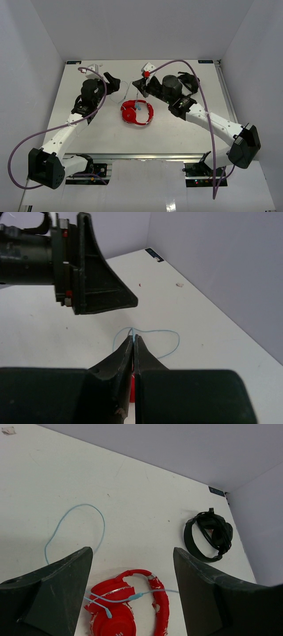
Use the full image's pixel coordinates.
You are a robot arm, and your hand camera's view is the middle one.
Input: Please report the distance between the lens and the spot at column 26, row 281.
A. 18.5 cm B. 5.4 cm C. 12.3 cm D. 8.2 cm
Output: A.
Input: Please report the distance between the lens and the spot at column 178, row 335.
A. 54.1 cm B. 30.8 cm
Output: A.
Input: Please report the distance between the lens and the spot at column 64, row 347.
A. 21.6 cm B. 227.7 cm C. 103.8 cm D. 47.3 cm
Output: D.
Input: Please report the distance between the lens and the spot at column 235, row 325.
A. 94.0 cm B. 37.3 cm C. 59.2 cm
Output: C.
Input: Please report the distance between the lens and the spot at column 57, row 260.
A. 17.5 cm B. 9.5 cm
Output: A.
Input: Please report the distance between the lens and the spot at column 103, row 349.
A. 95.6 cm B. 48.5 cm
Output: B.
